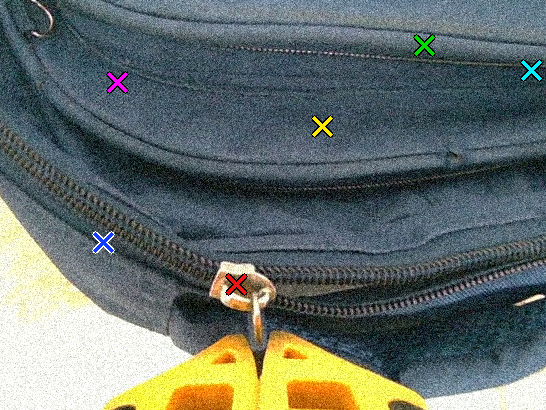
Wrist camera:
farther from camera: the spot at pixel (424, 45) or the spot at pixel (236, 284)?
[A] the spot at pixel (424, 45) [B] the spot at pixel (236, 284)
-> A
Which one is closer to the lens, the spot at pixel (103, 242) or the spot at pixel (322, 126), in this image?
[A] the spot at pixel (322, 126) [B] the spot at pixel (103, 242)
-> B
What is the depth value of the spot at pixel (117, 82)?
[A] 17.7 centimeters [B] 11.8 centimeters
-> B
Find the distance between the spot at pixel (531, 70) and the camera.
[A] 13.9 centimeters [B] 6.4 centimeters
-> A
